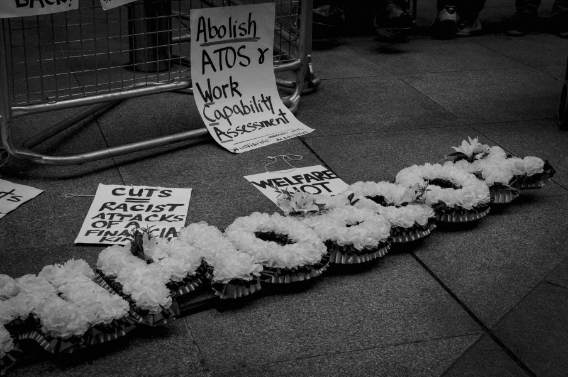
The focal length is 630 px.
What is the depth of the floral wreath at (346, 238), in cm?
236.9
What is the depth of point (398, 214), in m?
2.582
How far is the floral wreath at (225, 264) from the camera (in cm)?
212.9
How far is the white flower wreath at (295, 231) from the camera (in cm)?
227.3
